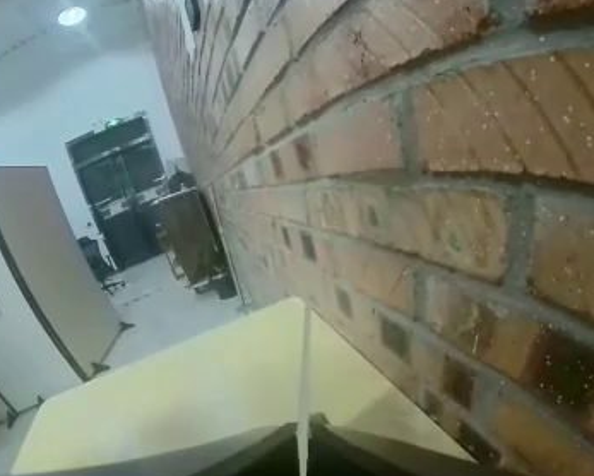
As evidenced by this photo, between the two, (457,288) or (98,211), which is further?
(98,211)

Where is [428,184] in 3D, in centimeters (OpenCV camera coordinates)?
(7.8, -3.5, 14.8)

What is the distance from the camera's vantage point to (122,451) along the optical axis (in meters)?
0.224

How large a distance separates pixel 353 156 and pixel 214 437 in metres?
0.327

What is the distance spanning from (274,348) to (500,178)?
365 millimetres

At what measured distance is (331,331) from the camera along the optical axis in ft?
1.265

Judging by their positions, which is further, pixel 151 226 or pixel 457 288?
pixel 151 226

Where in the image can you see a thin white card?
(303, 382)

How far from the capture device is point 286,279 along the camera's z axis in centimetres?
57.1

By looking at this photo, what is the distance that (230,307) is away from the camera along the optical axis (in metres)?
2.321

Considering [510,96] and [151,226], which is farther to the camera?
[151,226]

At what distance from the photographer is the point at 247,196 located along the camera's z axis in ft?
2.184

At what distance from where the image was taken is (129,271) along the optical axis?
4696 millimetres

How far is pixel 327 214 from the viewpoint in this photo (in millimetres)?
287

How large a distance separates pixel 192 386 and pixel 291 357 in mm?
160

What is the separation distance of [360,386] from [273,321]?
23.1 centimetres

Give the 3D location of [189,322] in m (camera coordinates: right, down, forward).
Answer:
(-1.020, 0.760, 2.220)

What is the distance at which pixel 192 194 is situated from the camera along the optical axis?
262.9 cm
